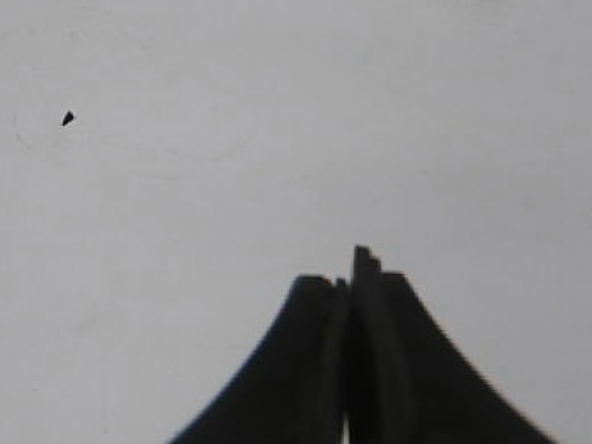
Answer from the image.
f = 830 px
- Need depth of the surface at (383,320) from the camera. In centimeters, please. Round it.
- about 11 cm
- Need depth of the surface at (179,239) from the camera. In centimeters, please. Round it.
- about 37 cm
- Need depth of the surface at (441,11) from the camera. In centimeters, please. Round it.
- about 45 cm
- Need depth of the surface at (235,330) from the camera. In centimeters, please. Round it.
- about 35 cm
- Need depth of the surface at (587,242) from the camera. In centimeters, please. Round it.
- about 36 cm
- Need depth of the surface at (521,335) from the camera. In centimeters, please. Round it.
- about 34 cm
